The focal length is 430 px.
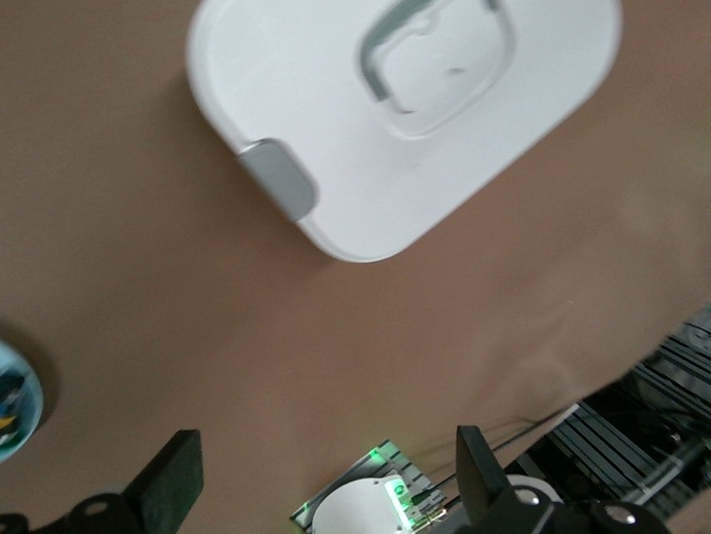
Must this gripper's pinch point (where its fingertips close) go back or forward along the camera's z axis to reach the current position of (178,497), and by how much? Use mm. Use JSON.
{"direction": "back", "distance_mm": 35}

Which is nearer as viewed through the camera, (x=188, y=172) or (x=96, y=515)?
(x=96, y=515)

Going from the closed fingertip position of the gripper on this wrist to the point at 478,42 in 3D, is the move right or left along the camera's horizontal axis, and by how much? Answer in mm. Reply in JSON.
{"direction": "right", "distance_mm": 108}

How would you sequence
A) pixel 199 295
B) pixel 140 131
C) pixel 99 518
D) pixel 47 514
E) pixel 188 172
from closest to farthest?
pixel 99 518 → pixel 140 131 → pixel 188 172 → pixel 199 295 → pixel 47 514

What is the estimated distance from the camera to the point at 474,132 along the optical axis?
1.240 ft

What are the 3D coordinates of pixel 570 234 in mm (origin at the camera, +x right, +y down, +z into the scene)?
(324, -58, 657)

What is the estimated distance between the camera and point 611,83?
0.584 metres

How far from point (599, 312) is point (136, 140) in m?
0.743

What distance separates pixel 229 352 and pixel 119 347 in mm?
123

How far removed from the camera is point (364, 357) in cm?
61.0

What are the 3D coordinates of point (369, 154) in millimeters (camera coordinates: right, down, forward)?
(8, -95, 349)

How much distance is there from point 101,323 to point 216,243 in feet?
0.502

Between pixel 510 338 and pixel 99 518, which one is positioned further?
pixel 510 338

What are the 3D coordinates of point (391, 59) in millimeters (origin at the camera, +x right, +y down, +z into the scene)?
(25, -164, 332)

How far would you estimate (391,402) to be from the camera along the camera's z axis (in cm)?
65.7

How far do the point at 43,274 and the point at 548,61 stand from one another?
1.727 feet

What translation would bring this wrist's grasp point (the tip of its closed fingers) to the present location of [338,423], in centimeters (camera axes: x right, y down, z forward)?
(-2.0, 16.2, 47.3)

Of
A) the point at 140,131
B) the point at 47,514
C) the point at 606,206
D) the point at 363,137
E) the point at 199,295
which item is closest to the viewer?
the point at 363,137

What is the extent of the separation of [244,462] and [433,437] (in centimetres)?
30.7

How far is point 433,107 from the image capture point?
0.358 m

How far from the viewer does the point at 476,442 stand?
13.3 cm

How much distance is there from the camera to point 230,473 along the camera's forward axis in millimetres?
604

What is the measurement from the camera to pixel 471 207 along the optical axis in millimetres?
579

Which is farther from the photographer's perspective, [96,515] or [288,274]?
[288,274]

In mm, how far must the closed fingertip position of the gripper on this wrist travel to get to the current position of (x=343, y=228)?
222

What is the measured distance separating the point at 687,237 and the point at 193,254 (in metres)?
0.813

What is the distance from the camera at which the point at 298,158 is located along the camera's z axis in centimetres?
33.0
